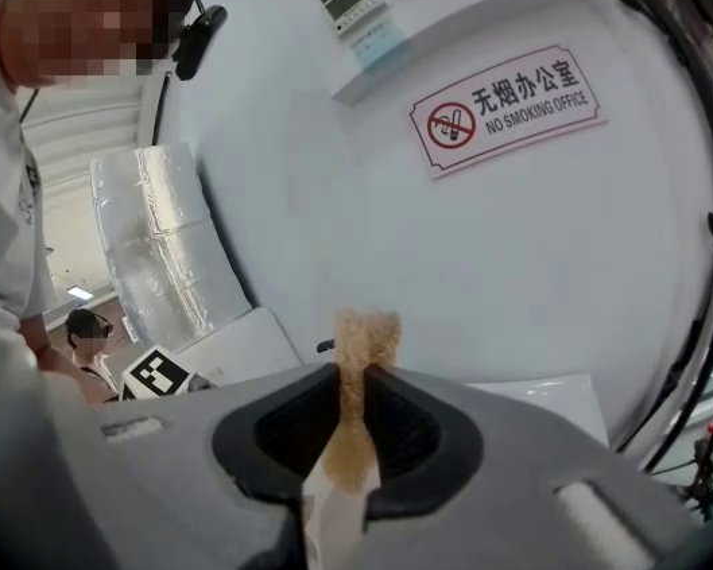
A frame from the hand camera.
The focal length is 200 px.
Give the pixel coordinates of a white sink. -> I can't answer that: there isn't a white sink in the photo.
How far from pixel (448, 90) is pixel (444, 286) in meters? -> ~0.292 meters
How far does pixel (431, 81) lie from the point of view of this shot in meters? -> ~0.192 meters
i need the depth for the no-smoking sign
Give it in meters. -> ~0.166 meters
